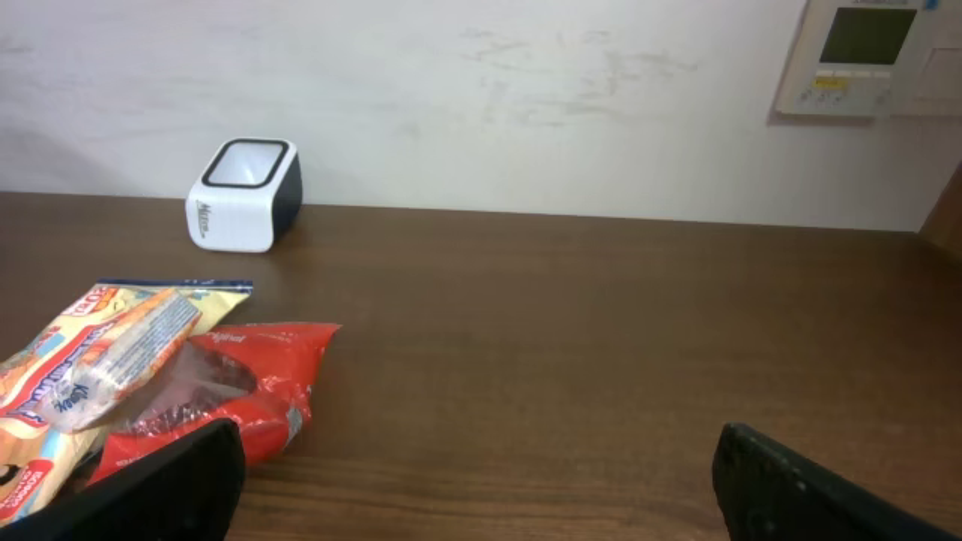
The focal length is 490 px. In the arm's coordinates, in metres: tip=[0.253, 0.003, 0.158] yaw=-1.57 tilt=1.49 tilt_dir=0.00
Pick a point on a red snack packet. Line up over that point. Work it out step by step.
Red snack packet: at (238, 377)
Going straight down, the gripper lands: below the image
Gap right in the image ≈ -0.142 m
Gap up in the image ≈ 0.159 m
Image right, in the arm's axes = (cos(yaw), sin(yaw)) = (cos(-1.57), sin(-1.57)) = (0.001, -1.000)
Image up, in the arm's axes = (-sin(yaw), cos(yaw)) = (1.000, 0.001)
Move = gap right · image right + gap up · image up = -0.142 · (0.001, -1.000) + 0.159 · (1.000, 0.001) = (0.159, 0.142) m
New position = tip + move = (0.253, 0.003) + (0.159, 0.142) = (0.412, 0.145) m
Length of the move = √(0.159² + 0.142²) = 0.213 m
Lined up already (within 0.02 m)? 0.213 ≥ 0.02, so no
